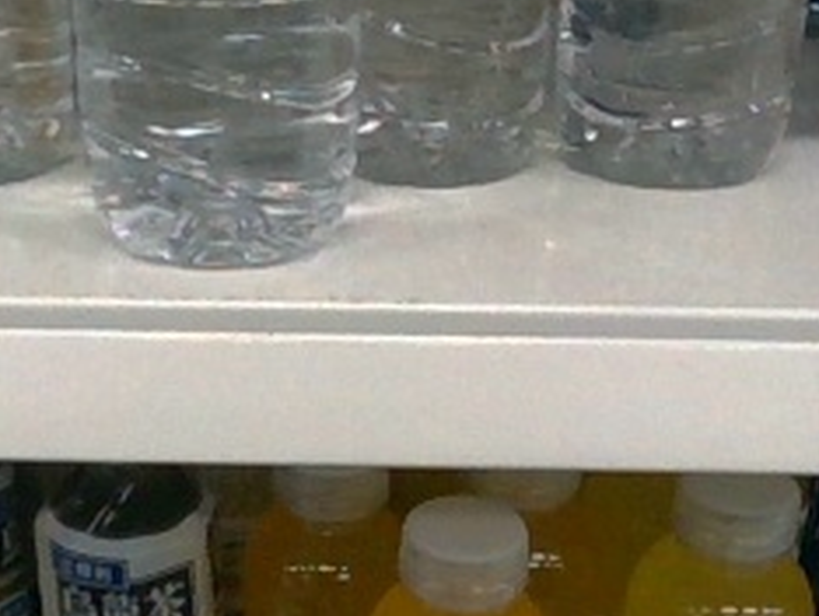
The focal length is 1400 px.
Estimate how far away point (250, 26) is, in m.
0.30
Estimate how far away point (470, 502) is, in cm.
45.1
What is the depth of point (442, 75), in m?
0.36
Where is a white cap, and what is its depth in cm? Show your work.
Pixel: (460, 547)
Edges: (400, 554), (526, 554)
Apparent size = 526 - 400 = 126 px
Real size ≈ 3.9 cm
Depth = focal length × real size / apparent size = 1400 × 3.9 / 126 = 43.3 cm
